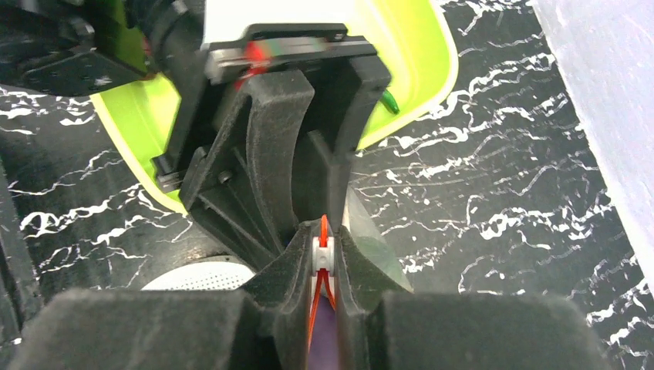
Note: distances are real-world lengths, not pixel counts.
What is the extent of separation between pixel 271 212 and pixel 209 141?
48 mm

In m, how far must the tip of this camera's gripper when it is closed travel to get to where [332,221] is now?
0.02

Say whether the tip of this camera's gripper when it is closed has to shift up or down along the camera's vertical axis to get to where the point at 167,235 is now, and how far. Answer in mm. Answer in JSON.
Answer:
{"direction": "down", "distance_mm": 36}

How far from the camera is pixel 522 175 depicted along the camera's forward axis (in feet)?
1.45

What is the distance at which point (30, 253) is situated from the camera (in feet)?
1.18

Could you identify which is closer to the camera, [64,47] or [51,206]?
[64,47]

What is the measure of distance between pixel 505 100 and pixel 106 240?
0.53 m

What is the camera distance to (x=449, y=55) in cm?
36.0

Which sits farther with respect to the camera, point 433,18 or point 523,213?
point 523,213

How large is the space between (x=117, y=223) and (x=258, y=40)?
34.9 cm

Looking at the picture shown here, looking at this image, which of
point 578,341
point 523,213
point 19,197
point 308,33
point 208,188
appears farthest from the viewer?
point 523,213

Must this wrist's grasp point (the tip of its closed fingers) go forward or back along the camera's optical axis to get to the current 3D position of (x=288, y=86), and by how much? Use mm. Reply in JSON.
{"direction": "back", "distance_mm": 45}

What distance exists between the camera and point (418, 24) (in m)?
0.39

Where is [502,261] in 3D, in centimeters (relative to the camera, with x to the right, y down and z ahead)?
(22.4, 9.4, 42.6)

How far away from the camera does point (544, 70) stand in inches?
18.23

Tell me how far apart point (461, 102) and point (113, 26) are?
0.40 meters

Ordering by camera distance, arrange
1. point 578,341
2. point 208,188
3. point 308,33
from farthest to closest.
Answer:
1. point 208,188
2. point 308,33
3. point 578,341

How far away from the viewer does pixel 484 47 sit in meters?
0.46

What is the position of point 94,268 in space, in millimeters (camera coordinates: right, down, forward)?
(-257, 88, 364)

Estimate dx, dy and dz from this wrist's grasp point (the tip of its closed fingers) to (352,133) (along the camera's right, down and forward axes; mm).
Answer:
(19, -42, 2)

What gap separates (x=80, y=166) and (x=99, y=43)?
0.893 ft

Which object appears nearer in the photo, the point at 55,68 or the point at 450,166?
the point at 55,68

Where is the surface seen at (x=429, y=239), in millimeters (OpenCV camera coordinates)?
(128, 64, 417)

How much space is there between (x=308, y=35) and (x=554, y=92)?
473mm

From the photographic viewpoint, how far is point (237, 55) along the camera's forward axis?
10.7 centimetres

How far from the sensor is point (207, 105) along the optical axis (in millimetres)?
128

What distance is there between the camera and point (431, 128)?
0.43 metres
